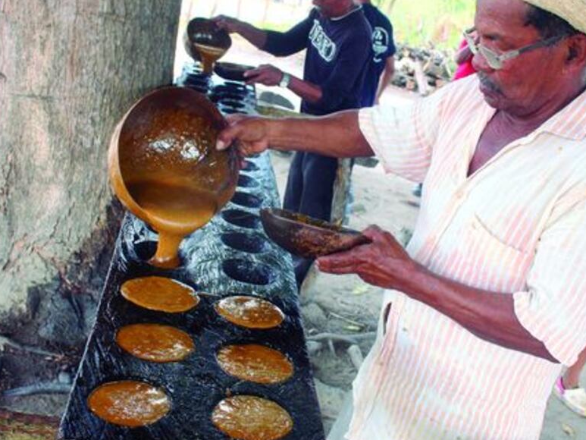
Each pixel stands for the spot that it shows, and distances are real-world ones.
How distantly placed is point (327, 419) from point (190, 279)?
1426mm

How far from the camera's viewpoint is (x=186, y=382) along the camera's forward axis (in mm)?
1747

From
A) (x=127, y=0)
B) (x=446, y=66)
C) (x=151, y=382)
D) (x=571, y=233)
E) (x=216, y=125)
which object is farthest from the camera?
(x=446, y=66)

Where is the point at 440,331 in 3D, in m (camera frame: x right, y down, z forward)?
(0.37, 0.28, 1.72)

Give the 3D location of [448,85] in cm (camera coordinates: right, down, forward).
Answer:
(45, -39, 198)

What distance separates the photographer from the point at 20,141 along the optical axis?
291cm

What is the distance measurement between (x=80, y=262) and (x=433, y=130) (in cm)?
174

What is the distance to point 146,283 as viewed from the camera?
6.95ft

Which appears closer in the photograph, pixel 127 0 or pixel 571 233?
pixel 571 233

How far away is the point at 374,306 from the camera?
4.54 m

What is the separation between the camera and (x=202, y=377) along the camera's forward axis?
5.84 feet

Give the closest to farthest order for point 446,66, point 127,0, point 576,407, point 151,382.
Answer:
point 151,382 → point 127,0 → point 576,407 → point 446,66

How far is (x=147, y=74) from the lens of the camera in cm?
295

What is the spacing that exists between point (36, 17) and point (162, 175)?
3.37 feet

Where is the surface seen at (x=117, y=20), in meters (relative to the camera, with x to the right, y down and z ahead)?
(-0.71, -0.80, 2.78)

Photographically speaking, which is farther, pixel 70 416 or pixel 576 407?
pixel 576 407

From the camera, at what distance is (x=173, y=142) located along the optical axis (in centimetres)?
222

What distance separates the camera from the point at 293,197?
478 cm

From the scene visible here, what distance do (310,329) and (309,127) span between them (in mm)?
2125

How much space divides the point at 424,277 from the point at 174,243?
0.91 meters

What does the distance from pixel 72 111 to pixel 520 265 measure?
1.98 metres

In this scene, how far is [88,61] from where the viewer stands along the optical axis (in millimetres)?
2782
